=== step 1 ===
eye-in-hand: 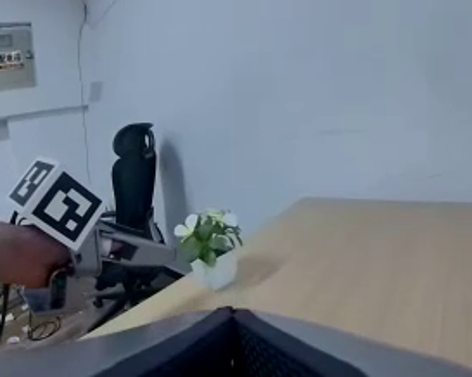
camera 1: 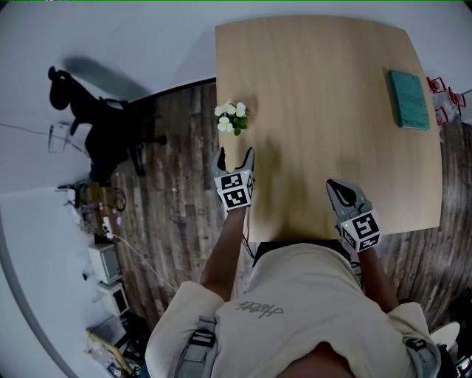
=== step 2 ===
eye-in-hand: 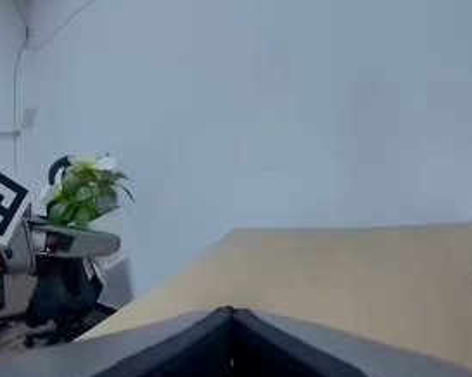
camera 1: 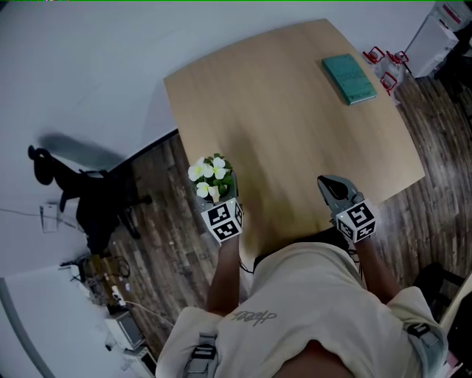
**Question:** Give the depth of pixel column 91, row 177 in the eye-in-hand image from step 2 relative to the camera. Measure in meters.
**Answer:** 0.29 m.

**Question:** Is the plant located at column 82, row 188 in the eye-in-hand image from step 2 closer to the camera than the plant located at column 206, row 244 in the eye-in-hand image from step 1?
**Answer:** Yes.

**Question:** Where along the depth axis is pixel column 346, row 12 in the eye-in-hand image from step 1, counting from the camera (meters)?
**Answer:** 0.68 m.

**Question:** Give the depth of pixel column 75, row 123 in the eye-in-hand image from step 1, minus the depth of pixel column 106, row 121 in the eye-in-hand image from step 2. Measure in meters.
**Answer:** 0.53 m.

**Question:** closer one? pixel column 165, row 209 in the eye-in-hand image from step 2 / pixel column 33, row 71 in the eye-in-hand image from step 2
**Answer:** Pixel column 165, row 209 in the eye-in-hand image from step 2.

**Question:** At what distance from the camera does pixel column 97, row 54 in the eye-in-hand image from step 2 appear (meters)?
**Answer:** 1.25 m.

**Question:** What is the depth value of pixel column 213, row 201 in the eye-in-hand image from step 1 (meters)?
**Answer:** 1.31 m.

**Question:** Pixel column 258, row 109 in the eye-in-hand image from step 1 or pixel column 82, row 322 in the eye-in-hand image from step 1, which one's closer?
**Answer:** Pixel column 258, row 109 in the eye-in-hand image from step 1.

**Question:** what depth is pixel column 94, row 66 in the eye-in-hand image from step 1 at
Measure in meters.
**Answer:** 1.78 m.

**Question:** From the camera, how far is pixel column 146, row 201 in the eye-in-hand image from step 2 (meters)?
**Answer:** 1.26 m.

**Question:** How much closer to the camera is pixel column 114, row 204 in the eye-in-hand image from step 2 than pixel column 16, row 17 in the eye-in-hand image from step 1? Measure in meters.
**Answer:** 1.08 m.

